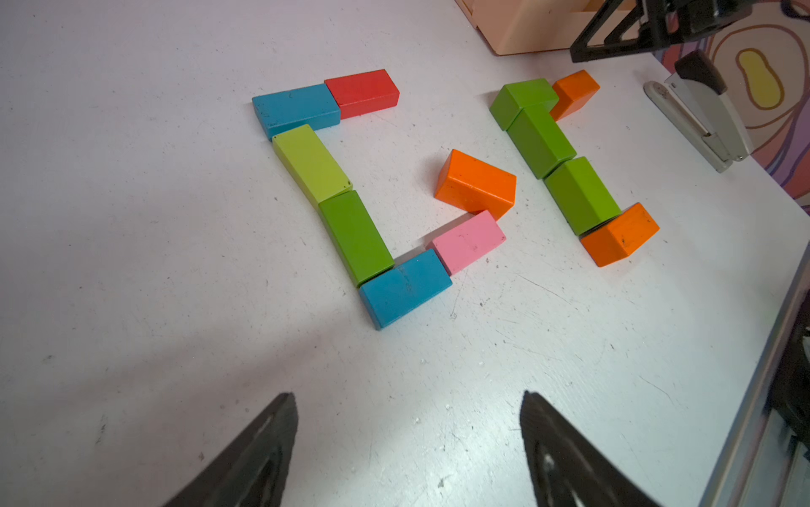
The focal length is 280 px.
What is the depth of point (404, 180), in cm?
24.1
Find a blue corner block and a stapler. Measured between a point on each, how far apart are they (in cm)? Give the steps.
Blue corner block: at (405, 287), depth ≈ 19.0 cm
Stapler: at (701, 118), depth ≈ 38.1 cm
Offset across the image ≈ 44.1 cm
Depth offset = 38.1 − 19.0 = 19.1 cm
Total distance = √(offset across the image² + depth offset²) = √(44.1² + 19.1²) = 48.1 cm
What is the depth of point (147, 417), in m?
0.144
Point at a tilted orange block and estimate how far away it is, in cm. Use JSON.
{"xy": [475, 184], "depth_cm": 22.3}
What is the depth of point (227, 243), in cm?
18.5
